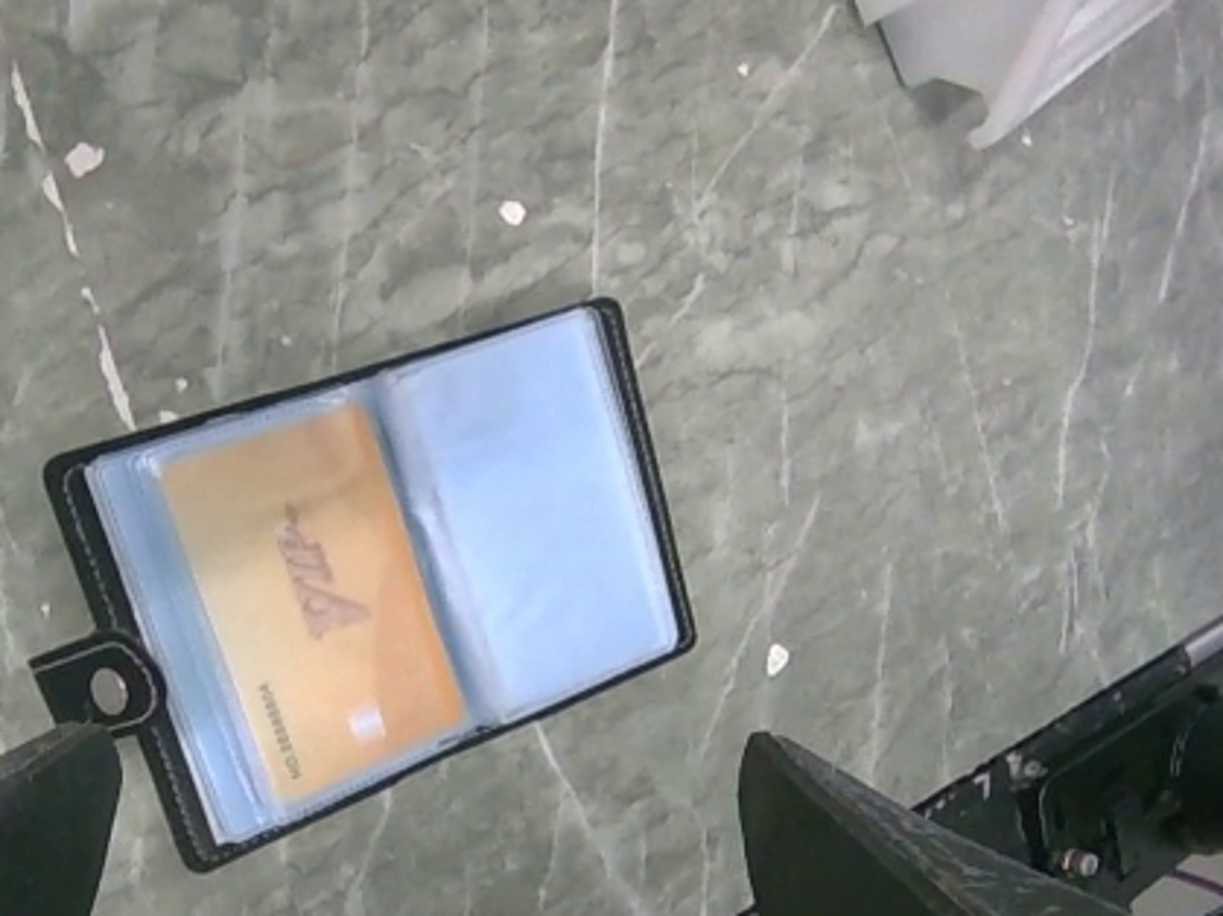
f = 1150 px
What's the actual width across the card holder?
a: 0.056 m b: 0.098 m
b
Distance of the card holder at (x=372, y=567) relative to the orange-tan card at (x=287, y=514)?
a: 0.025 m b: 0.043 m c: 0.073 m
a
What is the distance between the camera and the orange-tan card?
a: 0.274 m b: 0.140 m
a
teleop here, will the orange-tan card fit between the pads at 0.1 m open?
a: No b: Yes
b
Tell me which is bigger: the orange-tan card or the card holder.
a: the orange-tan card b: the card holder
b
